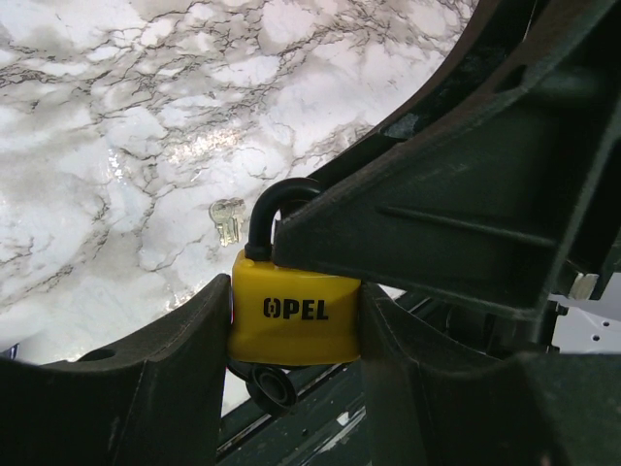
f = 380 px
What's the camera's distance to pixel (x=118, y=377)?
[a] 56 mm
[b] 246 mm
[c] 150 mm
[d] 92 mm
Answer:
[a]
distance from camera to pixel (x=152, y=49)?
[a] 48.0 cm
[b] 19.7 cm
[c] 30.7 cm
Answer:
[c]
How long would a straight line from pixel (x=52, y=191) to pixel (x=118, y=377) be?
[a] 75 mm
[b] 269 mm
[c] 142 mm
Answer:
[b]
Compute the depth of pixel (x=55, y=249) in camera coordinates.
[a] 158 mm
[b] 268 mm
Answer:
[b]
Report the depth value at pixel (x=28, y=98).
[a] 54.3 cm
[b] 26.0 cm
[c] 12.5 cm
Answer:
[b]
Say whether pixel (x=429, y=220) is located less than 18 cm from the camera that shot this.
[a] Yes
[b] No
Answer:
[a]
